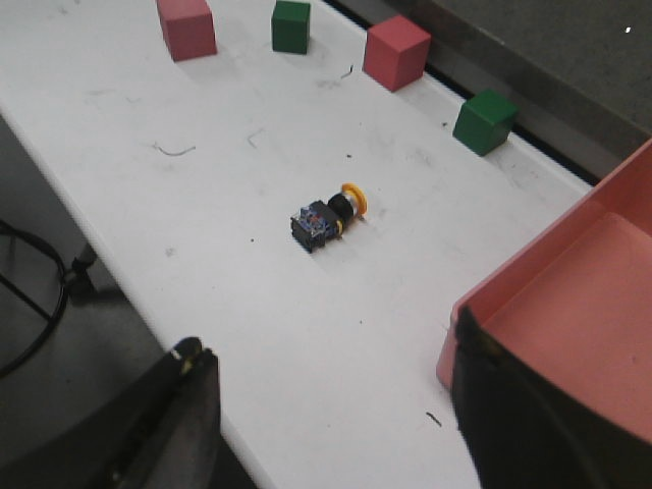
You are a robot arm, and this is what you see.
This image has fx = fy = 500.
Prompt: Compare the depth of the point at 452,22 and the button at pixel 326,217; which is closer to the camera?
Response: The button at pixel 326,217

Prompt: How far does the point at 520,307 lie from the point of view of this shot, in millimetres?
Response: Approx. 472 mm

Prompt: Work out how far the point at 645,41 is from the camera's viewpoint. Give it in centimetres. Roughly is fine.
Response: Approx. 61 cm

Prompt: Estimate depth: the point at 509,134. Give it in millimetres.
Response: Approx. 632 mm

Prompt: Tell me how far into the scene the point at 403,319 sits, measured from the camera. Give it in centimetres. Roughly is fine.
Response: Approx. 46 cm

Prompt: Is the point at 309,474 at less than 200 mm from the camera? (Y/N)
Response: N

